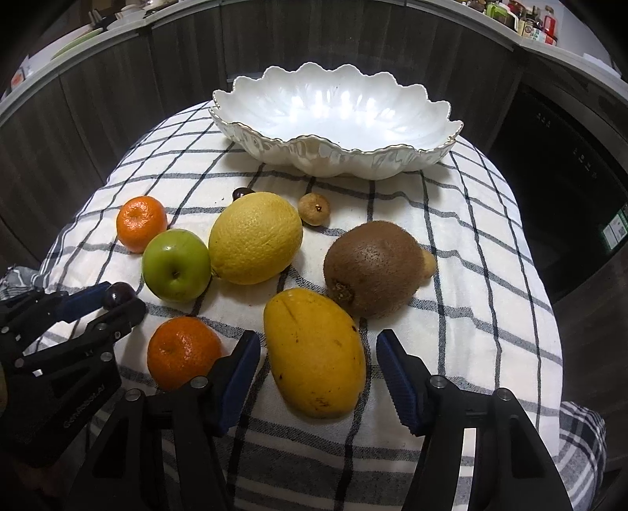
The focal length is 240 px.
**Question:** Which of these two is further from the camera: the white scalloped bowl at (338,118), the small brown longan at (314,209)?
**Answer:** The white scalloped bowl.

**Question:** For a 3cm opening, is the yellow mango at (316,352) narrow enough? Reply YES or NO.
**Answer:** NO

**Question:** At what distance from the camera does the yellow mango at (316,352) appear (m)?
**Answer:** It's roughly 0.105m from the lens.

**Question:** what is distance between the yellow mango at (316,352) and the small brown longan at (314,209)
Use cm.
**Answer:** Looks like 11.0cm.

